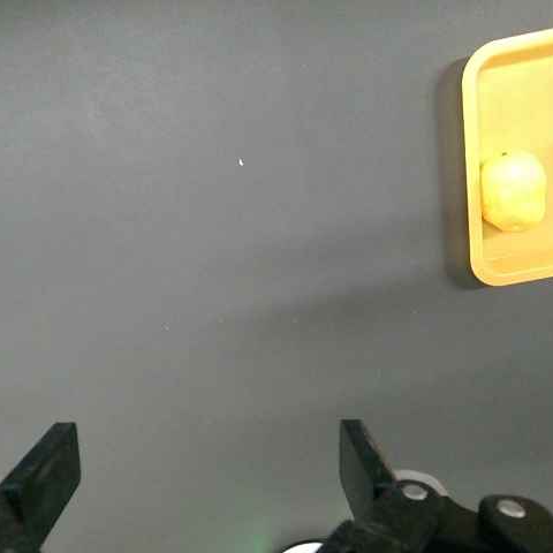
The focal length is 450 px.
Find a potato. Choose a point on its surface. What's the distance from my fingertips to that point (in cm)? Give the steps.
Where the fingertips would meet: pixel (210, 450), depth ~ 16.4 cm
Potato: pixel (512, 191), depth ~ 46.4 cm
Forward = object depth - fingertip depth = 46.4 - 16.4 = 30.0 cm
Right of the fingertips ~ 29.7 cm
Down from the fingertips ~ -15.6 cm
Total distance = sqrt(forward**2 + right**2 + down**2) = sqrt(30.0**2 + 29.7**2 + (-15.6)**2) = 45.0 cm
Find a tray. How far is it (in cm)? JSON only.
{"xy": [477, 207], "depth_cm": 49.3}
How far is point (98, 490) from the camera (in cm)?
63.0
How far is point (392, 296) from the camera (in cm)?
55.2
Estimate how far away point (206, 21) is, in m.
0.47
